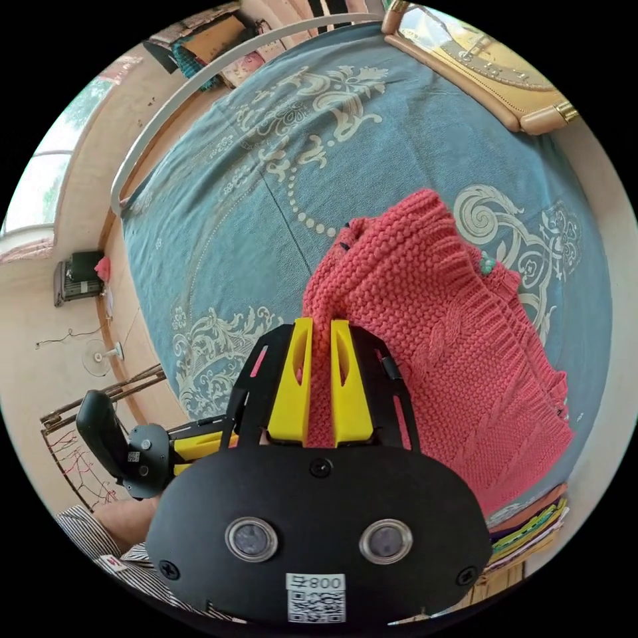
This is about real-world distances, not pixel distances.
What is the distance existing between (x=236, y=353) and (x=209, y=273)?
0.141 meters

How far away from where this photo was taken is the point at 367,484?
4.0 centimetres

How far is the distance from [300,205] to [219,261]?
0.153 meters

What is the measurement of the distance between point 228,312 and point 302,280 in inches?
5.31

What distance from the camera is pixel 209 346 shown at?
11.77 inches

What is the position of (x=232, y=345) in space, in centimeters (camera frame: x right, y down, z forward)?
(-14.3, 3.4, 27.9)

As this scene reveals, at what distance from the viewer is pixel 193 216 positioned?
0.848 ft

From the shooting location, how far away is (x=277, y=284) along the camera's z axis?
0.236 m

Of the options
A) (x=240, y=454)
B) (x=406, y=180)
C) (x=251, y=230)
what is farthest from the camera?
(x=251, y=230)

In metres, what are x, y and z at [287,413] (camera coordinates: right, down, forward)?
(-0.013, 0.033, 0.065)

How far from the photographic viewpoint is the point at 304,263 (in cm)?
21.8

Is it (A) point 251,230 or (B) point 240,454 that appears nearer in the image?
(B) point 240,454

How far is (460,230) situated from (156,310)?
0.587 meters

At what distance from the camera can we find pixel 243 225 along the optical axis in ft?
0.764

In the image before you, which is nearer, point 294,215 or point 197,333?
point 294,215

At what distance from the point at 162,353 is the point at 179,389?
0.327 feet

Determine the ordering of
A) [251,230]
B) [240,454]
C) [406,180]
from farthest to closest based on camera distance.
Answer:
[251,230], [406,180], [240,454]

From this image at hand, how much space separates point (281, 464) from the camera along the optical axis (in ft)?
0.147

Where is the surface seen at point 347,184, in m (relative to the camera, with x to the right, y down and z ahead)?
(0.031, -0.163, 0.181)

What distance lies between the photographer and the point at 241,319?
0.264 m

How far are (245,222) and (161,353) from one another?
40.1 centimetres

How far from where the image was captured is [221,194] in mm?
233
